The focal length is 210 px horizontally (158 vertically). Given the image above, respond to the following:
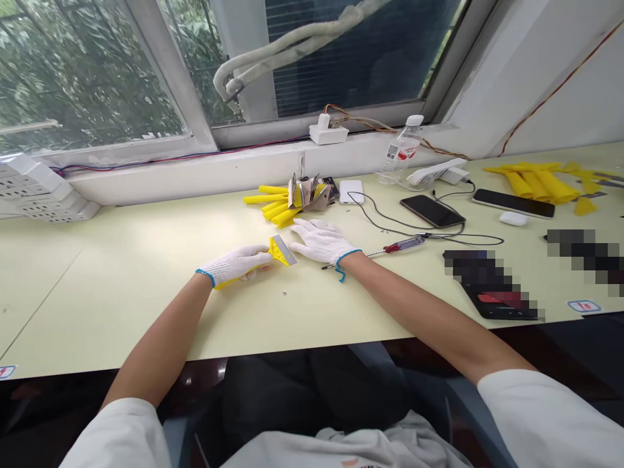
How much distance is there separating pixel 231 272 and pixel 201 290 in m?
0.061

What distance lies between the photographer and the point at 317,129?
24.07 inches

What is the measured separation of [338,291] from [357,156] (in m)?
0.549

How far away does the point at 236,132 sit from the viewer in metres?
0.606

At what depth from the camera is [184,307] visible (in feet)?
0.987

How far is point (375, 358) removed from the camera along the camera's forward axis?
0.569m

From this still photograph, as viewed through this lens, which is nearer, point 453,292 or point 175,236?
point 453,292

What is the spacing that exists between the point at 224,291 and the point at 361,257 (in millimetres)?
288

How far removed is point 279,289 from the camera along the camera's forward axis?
16.23 inches

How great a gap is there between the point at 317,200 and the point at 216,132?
0.413m

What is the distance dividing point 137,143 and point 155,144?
4.8 cm

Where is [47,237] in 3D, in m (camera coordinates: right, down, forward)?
(-0.841, 0.015, 0.515)

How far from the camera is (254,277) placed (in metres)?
0.422

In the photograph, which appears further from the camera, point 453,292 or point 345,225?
point 345,225

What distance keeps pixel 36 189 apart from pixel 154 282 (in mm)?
457

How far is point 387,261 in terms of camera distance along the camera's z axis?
474 millimetres

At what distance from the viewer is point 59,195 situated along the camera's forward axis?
470mm

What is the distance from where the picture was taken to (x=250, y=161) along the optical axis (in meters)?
0.592

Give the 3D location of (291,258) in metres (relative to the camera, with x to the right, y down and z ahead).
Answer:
(-0.044, 0.068, 0.429)

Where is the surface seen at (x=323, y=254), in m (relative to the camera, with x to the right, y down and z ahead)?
(0.020, 0.057, 0.439)

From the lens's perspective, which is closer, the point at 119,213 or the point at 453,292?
the point at 453,292
